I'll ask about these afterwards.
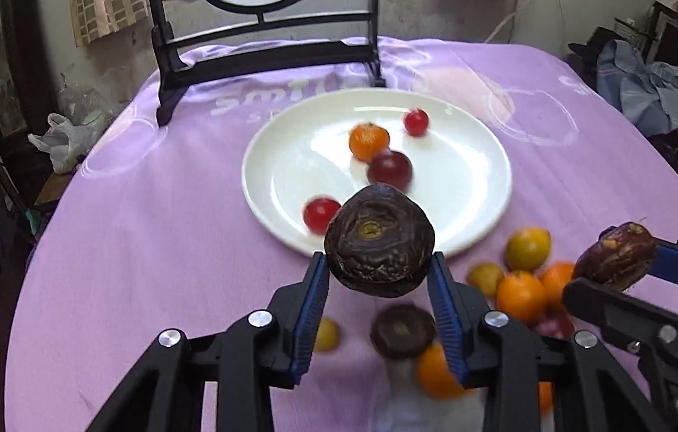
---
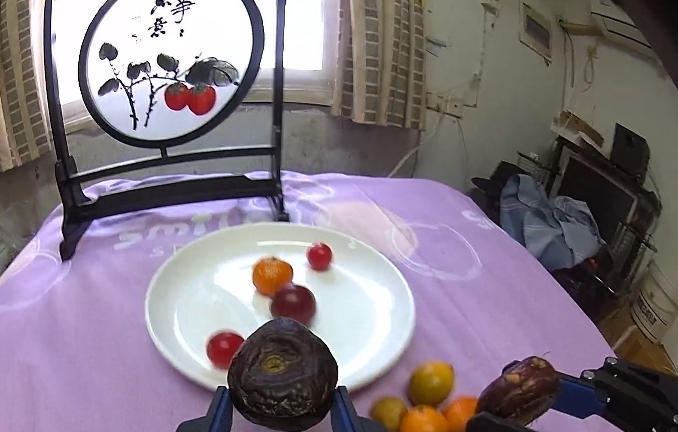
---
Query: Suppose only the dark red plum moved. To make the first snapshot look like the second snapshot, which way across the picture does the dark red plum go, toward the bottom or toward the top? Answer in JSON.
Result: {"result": "toward the bottom"}
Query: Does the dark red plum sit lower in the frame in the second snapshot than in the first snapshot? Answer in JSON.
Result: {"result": "yes"}
